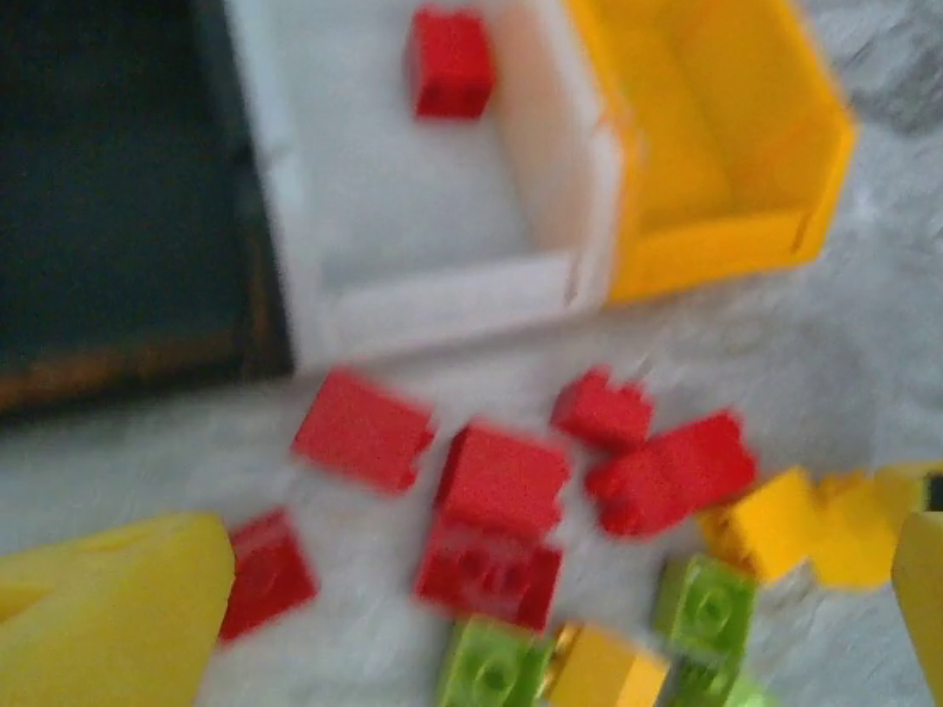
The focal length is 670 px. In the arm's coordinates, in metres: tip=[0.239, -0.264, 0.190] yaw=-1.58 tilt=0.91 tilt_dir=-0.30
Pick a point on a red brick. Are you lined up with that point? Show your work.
Red brick: pixel (451, 62)
Going straight down, the gripper lands at: (399, 574)
Offset right in the picture ~ -0.002 m
Offset up in the picture ~ 0.205 m
Picture right, in the arm's axes = (cos(yaw), sin(yaw)) = (cos(-1.58), sin(-1.58)) = (-0.009, -1.000)
Picture up, in the arm's axes = (-sin(yaw), cos(yaw)) = (1.000, -0.009)
Move = offset right * picture right + offset up * picture up = -0.002 * (-0.009, -1.000) + 0.205 * (1.000, -0.009) = (0.205, 0.000) m
Goal = tip + move = (0.239, -0.264) + (0.205, 0.000) = (0.444, -0.264) m
Length of the move = sqrt(0.205**2 + 0.000**2) = 0.205 m
Lined up (within 0.02 m)? 0.205 >= 0.02, so no
